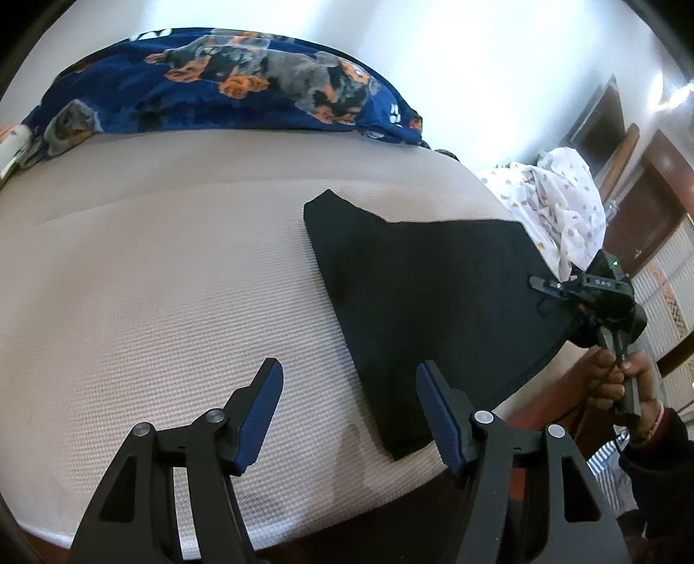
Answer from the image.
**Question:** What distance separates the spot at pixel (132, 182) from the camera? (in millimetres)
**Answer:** Maybe 213 millimetres.

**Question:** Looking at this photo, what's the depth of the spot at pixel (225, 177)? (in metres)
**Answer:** Maybe 0.269 metres.

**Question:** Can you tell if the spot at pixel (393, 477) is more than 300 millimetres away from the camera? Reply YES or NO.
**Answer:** NO

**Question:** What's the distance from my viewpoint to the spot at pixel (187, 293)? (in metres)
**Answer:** 0.176 metres from the camera.

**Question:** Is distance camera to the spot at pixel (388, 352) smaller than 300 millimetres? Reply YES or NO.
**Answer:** YES

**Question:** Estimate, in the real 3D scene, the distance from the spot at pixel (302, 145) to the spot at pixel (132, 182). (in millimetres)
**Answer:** That's roughly 267 millimetres.

